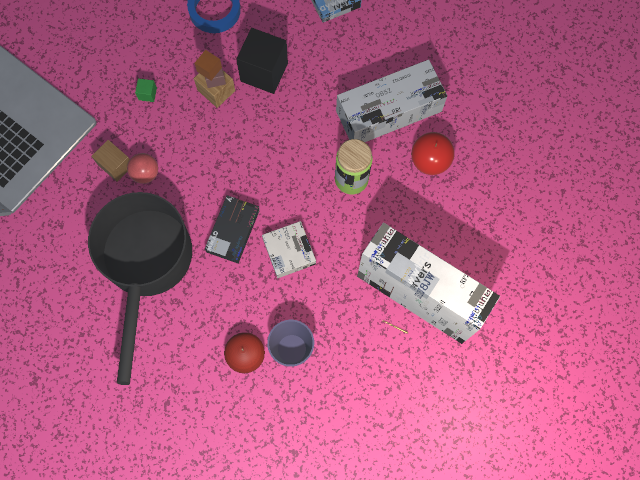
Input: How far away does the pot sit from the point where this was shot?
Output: 1.49m
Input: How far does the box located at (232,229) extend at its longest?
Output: 0.11m
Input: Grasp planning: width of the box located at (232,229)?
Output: 0.07m
